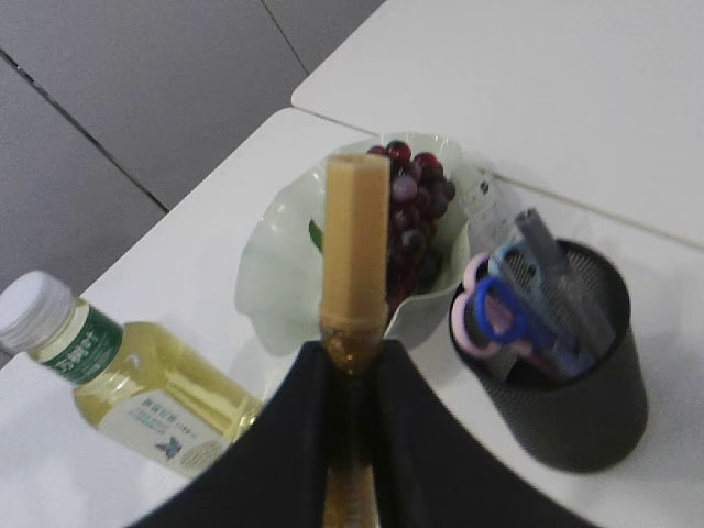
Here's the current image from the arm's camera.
From where this photo was taken, how far away is the ruler seen at x=561, y=279 (inches)? Digits only.
11.0

Can you tell if the surface at x=230, y=365 is closer to the camera than the surface at x=468, y=361? Yes or no?
no

Kindly provide the distance between the surface at x=353, y=459 and the surface at x=272, y=275. I need it in inches. Digits only.
15.0

Looking at this photo, what's the depth of the surface at x=22, y=457 (inches)? Digits only.
21.3

Report the depth value at the surface at x=241, y=349. I need it in inches. Digits only.
19.3

quick check: the surface at x=353, y=459 or the surface at x=111, y=216 closer to cam?
surface at x=353, y=459

depth of the surface at x=272, y=275
I need it in inches. Digits only.
18.9

